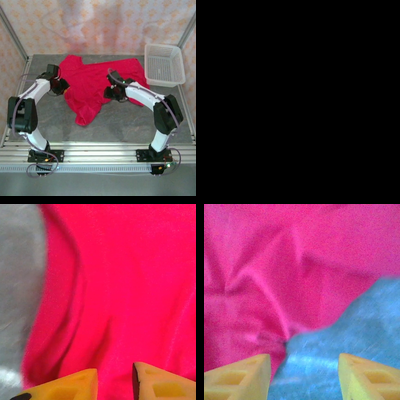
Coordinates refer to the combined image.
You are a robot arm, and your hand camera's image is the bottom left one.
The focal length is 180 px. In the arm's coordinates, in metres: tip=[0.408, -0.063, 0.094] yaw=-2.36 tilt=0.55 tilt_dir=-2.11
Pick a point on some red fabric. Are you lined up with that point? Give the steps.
Red fabric: at (151, 286)
Spot straight below the gripper: (70, 322)
Offset right in the image ~ 0.089 m
Offset up in the image ~ 0.020 m
Image right, in the arm's axes = (cos(yaw), sin(yaw)) = (cos(-2.36), sin(-2.36)) = (-0.710, -0.704)
Image up, in the arm's axes = (-sin(yaw), cos(yaw)) = (0.704, -0.710)
Move = offset right * image right + offset up * image up = 0.089 * (-0.710, -0.704) + 0.020 * (0.704, -0.710) = (-0.049, -0.077) m
Goal = tip + move = (0.408, -0.063) + (-0.049, -0.077) = (0.359, -0.140) m
Length of the move = sqrt((-0.049)**2 + (-0.077)**2) = 0.091 m
Lined up (within 0.02 m)? 0.091 >= 0.02, so no
